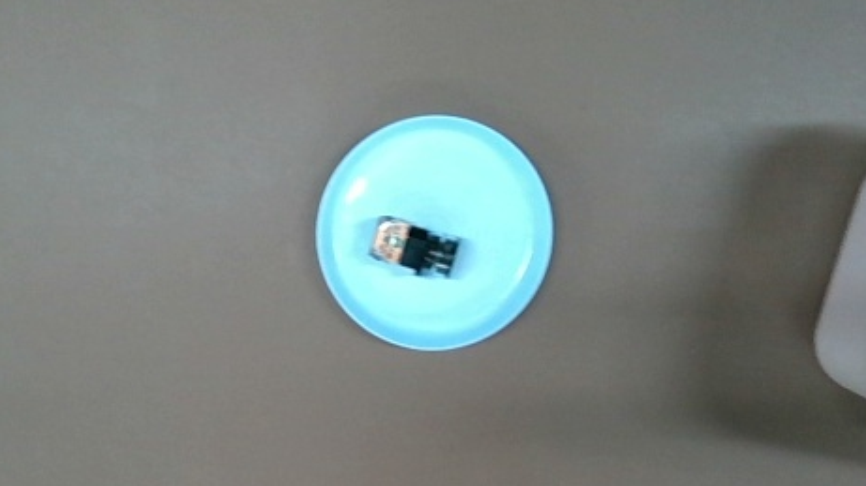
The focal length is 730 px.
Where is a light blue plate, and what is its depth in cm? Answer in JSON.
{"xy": [440, 173], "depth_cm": 58.4}
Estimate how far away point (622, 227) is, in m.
0.586
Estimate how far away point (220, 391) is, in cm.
63.9
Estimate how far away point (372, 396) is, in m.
0.629
